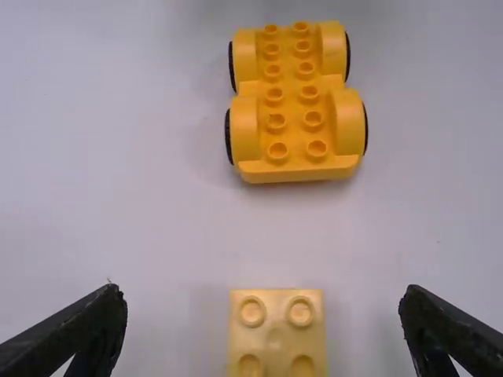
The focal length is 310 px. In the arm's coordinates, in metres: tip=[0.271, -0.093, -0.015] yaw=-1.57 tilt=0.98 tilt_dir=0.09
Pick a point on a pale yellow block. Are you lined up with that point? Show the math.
Pale yellow block: at (275, 334)
Spot straight below the gripper: (263, 306)
Offset right in the picture ≈ 0.003 m
Offset up in the picture ≈ -0.009 m
Picture right, in the arm's axes = (cos(yaw), sin(yaw)) = (cos(-1.57), sin(-1.57)) = (0.001, -1.000)
Picture up, in the arm's axes = (-sin(yaw), cos(yaw)) = (1.000, 0.001)
Move = offset right · picture right + offset up · picture up = 0.003 · (0.001, -1.000) + (-0.009) · (1.000, 0.001) = (-0.009, -0.003) m
New position = tip + move = (0.271, -0.093) + (-0.009, -0.003) = (0.262, -0.096) m
Length of the move = √((-0.009)² + (-0.003)²) = 0.009 m
Lined up (within 0.02 m)? 0.009 < 0.02, so yes
